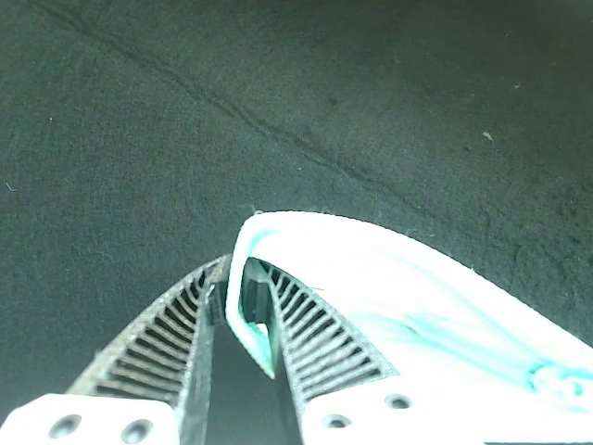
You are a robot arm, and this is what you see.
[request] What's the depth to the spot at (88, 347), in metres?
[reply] Roughly 0.192 metres from the viewpoint.
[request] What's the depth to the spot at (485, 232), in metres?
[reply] Roughly 0.228 metres from the viewpoint.
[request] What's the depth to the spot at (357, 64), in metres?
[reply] Roughly 0.257 metres from the viewpoint.
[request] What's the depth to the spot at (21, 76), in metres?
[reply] Roughly 0.238 metres from the viewpoint.
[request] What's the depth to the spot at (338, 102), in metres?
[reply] Roughly 0.248 metres from the viewpoint.
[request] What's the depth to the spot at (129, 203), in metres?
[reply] Roughly 0.217 metres from the viewpoint.
